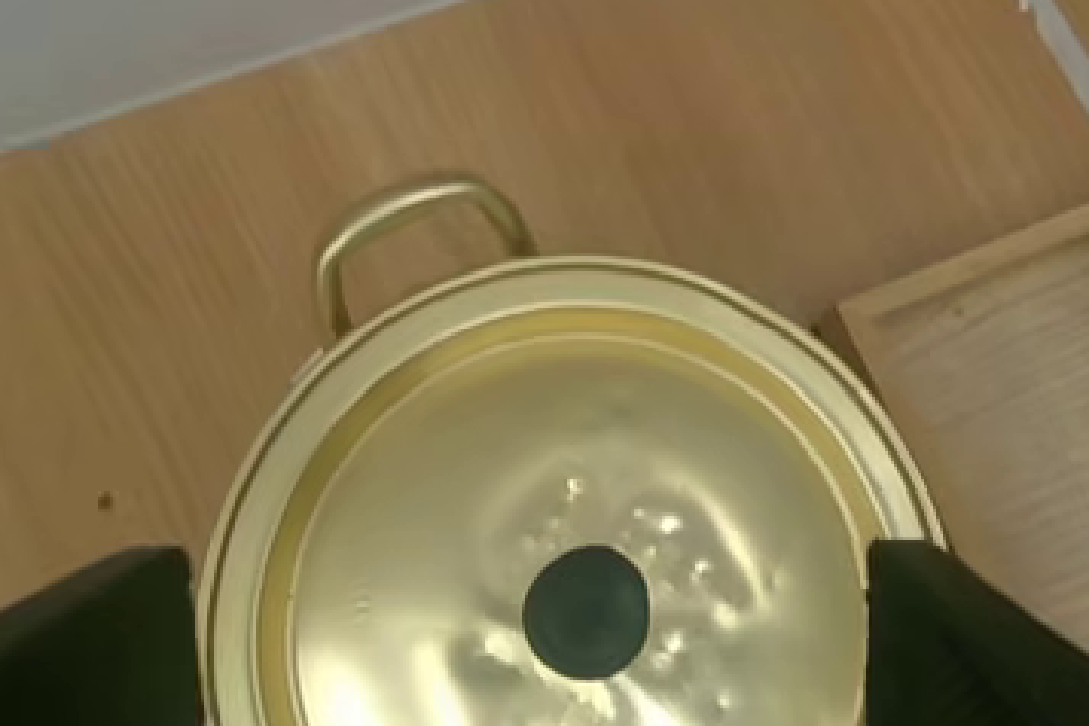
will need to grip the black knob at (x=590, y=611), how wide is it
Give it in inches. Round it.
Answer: I'd say 1 in.
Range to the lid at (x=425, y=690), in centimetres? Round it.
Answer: Looks like 26 cm.
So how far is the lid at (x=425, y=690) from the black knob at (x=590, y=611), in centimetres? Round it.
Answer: ~4 cm
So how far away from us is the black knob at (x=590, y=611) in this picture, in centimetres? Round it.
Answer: 26 cm from the camera.
